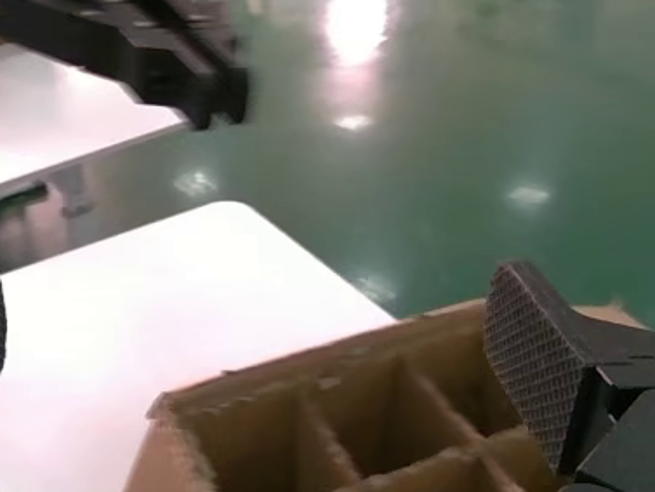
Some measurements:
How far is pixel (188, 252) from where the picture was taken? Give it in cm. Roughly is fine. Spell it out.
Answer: One hundred seven centimetres.
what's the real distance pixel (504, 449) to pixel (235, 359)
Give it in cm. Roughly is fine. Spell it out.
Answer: Forty-six centimetres.
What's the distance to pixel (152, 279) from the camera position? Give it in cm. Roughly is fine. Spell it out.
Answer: One hundred two centimetres.
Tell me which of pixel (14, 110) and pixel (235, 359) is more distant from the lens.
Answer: Pixel (14, 110).
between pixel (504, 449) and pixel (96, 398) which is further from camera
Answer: Pixel (96, 398).
